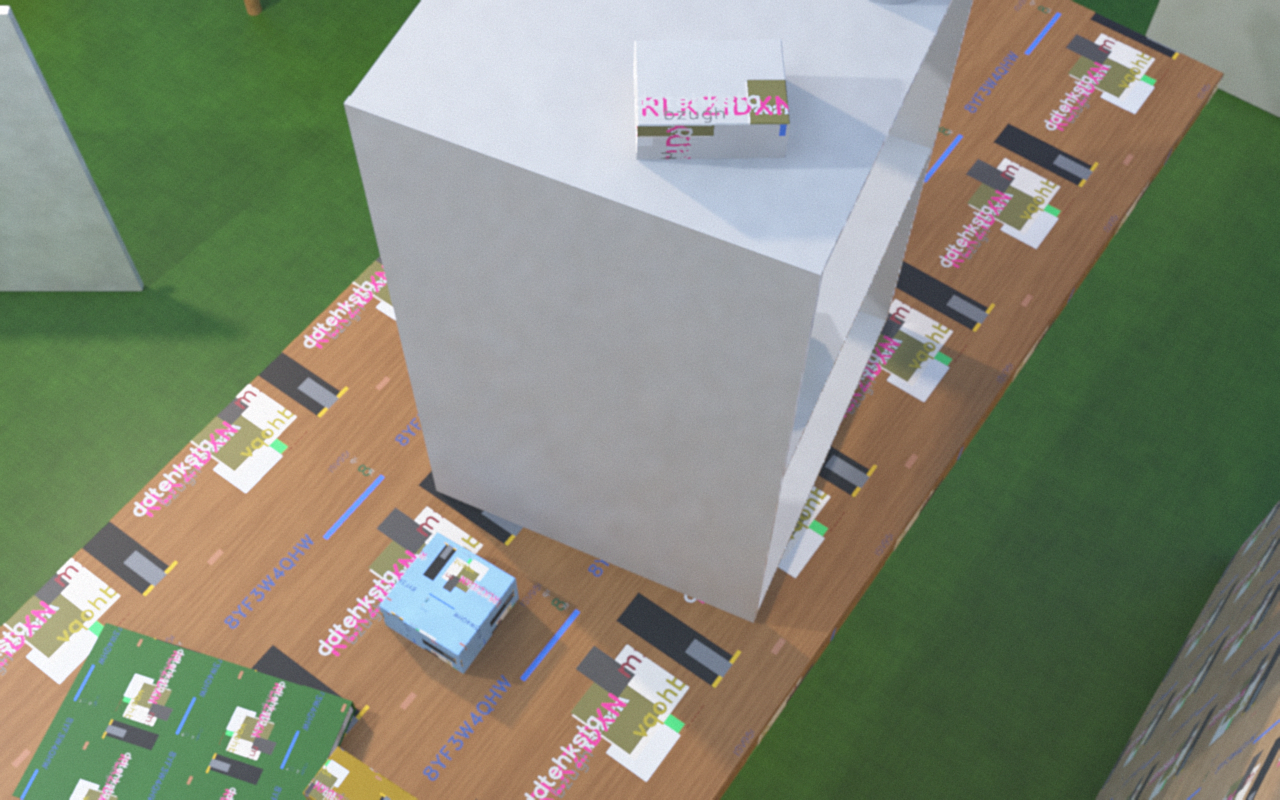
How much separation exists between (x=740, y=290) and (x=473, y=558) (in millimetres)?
479

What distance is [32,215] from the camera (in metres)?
2.35

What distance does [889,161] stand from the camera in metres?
1.22

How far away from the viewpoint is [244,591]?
1.30 metres

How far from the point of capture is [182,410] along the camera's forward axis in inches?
94.69

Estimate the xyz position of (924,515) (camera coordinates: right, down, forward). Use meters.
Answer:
(0.450, 0.183, 2.316)

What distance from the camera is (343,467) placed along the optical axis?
4.489 ft

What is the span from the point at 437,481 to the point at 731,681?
0.32 metres

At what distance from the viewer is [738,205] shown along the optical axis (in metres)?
0.87

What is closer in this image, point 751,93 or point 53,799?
point 751,93

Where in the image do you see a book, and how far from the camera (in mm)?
(181, 729), 1216 mm

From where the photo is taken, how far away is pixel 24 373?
244.0 cm

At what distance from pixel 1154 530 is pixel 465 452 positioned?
1.43 m

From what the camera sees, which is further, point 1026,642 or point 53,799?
point 1026,642

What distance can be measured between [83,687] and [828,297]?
2.304ft

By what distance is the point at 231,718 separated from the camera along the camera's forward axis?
48.09 inches

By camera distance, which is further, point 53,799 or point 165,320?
point 165,320

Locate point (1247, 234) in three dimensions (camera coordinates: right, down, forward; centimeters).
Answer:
(108.4, -29.5, 261.1)
